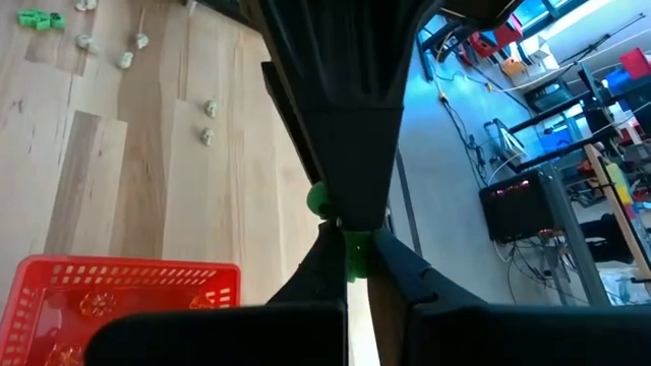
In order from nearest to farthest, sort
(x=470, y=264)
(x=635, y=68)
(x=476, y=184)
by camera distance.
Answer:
(x=470, y=264), (x=476, y=184), (x=635, y=68)

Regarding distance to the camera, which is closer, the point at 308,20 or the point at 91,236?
the point at 308,20

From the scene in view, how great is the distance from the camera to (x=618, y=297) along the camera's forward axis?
8.787 ft

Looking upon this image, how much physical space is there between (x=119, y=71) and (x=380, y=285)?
395 millimetres

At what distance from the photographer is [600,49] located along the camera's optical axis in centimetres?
460.7

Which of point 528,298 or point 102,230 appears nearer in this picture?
point 102,230

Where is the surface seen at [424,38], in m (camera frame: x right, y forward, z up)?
(0.946, 3.342, 1.473)

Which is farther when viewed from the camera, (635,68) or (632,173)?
(635,68)

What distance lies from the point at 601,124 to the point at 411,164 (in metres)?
1.960

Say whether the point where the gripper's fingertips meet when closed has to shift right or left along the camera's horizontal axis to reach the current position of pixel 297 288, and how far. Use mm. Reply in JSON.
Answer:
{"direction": "left", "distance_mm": 17}

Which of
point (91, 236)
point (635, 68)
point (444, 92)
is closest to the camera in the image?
point (91, 236)

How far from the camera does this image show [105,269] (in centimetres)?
24.8

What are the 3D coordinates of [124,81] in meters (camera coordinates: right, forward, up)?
(-0.224, 0.353, 0.109)

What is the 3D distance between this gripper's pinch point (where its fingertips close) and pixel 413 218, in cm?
211.4

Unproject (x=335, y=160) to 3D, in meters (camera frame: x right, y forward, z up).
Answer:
(0.001, 0.093, 0.006)

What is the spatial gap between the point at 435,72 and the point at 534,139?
181.5 centimetres

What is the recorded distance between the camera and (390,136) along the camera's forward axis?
3.68 inches

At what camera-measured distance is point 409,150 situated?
242.9 cm

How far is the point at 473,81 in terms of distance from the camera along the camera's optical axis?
4.001m

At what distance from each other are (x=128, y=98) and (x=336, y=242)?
357 millimetres

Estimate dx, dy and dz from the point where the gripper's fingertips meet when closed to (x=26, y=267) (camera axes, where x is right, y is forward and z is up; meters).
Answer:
(-0.207, 0.100, -0.036)

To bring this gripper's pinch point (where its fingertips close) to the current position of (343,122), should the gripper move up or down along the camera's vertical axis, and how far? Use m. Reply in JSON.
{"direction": "up", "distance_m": 0.035}

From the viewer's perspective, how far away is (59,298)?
0.839 ft

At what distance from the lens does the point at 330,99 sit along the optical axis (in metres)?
0.089

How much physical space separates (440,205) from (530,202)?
2.674 ft

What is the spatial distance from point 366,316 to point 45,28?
492 mm

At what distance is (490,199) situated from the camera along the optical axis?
2894mm
